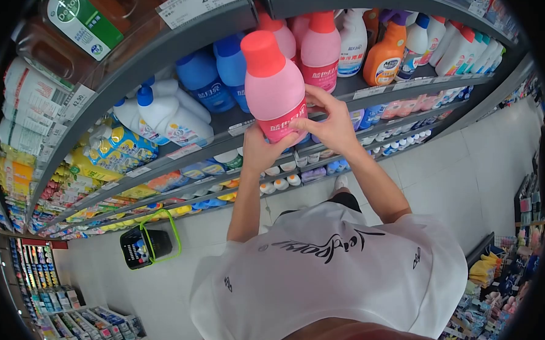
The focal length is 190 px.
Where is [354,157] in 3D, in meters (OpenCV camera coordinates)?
(0.142, -0.021, 0.303)

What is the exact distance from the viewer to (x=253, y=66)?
0.18 meters

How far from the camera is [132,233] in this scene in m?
1.42

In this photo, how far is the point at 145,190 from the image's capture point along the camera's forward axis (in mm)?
745

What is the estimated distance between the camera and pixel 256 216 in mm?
455

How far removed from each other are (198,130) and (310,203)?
1187 millimetres

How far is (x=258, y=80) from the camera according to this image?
0.20 metres

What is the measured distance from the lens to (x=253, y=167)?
354mm

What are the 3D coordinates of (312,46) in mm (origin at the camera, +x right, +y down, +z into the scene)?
(75, -225, 282)

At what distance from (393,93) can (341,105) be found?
432 millimetres

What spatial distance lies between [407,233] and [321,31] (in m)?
0.37

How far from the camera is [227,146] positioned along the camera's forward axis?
1.709 ft

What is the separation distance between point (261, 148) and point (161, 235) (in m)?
2.00

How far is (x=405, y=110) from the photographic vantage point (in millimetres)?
654

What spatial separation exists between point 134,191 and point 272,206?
1095 millimetres

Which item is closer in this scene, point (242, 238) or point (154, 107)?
point (154, 107)

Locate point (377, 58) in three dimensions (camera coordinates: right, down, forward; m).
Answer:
(0.243, -0.255, 0.324)

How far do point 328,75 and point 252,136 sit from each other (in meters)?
0.22

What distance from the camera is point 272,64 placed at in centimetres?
17.8
